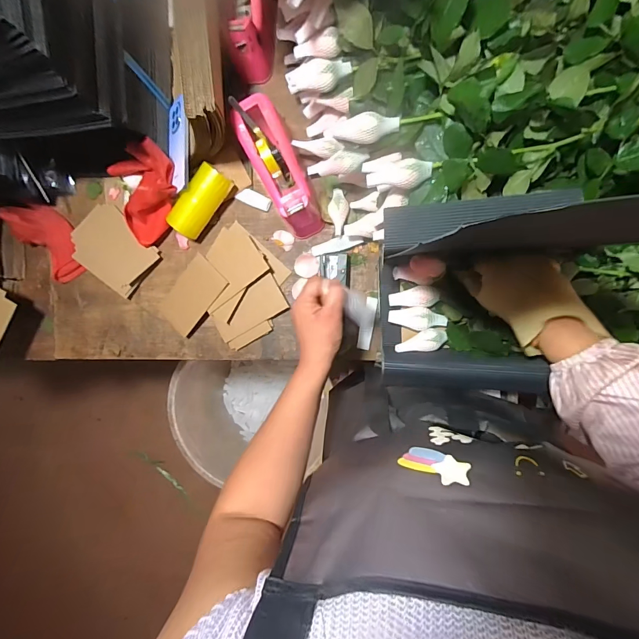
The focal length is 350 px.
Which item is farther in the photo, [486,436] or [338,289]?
[338,289]

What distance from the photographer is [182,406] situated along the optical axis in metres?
1.174

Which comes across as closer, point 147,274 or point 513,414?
point 513,414

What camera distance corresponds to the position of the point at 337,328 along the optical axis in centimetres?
45.5

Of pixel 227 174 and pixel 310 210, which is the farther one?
pixel 227 174

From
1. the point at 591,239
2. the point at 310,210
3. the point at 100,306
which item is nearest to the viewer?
the point at 591,239

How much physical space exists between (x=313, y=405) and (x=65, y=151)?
0.642 meters

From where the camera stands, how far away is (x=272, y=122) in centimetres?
52.3

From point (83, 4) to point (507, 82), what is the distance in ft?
1.687

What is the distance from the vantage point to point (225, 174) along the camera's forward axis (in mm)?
641

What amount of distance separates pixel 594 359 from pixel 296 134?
1.748ft

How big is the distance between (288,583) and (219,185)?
0.556 meters

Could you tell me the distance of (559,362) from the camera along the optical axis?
381 mm

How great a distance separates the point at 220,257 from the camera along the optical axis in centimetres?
62.0

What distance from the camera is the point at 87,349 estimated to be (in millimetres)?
692

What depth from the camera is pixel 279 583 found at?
0.702 feet

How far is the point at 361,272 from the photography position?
0.612 m

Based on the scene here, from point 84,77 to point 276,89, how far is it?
0.301 metres

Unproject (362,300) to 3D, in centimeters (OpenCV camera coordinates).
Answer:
(7.2, -3.4, 60.8)

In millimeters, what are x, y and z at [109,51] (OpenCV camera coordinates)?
(-276, -352, 453)

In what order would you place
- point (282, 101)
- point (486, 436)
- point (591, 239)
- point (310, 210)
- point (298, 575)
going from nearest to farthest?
point (298, 575)
point (486, 436)
point (591, 239)
point (310, 210)
point (282, 101)

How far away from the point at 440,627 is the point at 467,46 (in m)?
0.497

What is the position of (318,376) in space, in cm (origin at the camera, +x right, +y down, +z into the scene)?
(-0.2, 7.2, 45.1)
